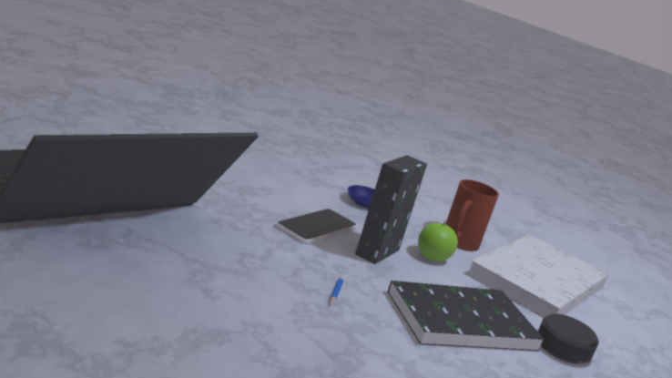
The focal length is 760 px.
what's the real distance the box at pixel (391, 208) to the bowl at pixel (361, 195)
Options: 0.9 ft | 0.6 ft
0.9 ft
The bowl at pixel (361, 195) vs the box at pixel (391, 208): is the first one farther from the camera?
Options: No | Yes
Yes
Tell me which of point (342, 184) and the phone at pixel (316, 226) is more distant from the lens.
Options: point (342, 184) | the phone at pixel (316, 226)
point (342, 184)
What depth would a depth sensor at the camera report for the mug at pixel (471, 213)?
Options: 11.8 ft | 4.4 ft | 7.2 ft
4.4 ft
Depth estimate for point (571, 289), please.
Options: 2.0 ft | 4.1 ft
4.1 ft
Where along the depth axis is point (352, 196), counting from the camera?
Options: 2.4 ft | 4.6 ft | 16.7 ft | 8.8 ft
4.6 ft
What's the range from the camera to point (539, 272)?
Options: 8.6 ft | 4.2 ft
4.2 ft
